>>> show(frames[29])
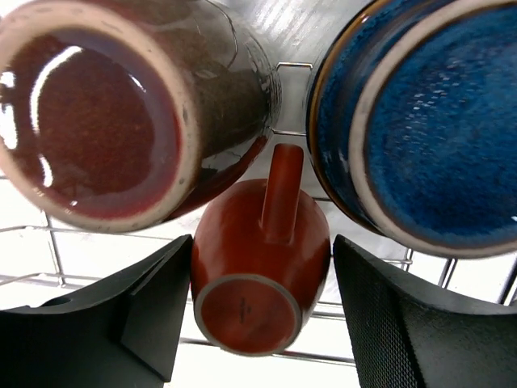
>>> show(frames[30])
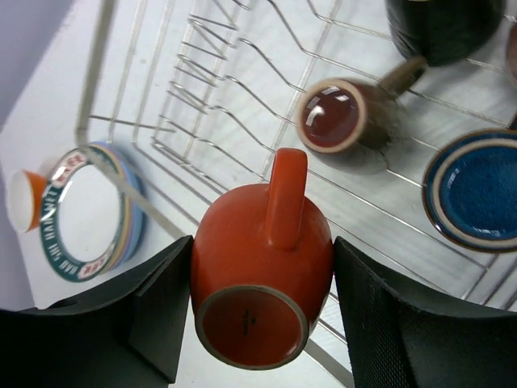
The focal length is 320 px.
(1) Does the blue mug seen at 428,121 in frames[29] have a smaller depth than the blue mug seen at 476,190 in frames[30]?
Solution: yes
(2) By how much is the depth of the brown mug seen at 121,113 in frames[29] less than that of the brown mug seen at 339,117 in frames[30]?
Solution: 11.9cm
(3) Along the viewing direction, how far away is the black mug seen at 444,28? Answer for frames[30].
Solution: ~17.6cm
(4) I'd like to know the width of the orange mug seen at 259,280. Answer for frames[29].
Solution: ~5.5cm
